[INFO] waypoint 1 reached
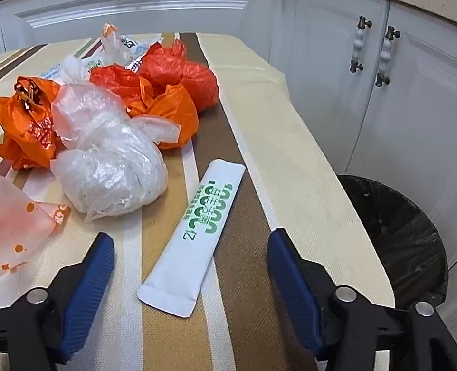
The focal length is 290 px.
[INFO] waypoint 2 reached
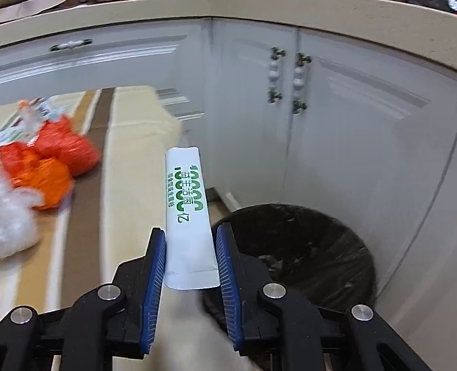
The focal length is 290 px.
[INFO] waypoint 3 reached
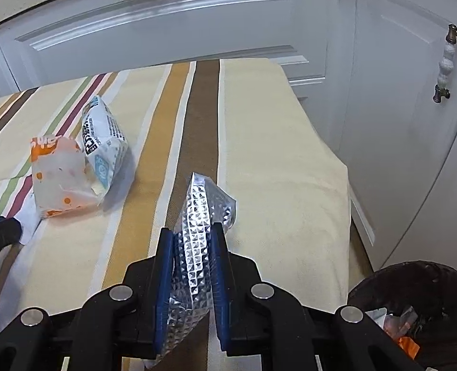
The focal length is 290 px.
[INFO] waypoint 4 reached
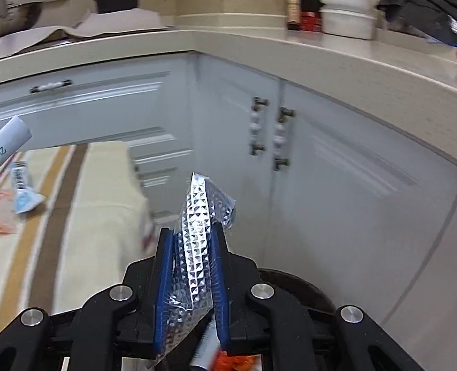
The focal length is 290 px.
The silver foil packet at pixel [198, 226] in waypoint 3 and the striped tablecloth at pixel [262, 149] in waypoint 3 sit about 11 centimetres from each other.
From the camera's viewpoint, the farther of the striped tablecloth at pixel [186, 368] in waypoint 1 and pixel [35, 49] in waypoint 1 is pixel [35, 49] in waypoint 1.
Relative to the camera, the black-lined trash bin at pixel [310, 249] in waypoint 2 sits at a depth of 50 centimetres.
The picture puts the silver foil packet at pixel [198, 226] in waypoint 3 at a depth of 12 centimetres.
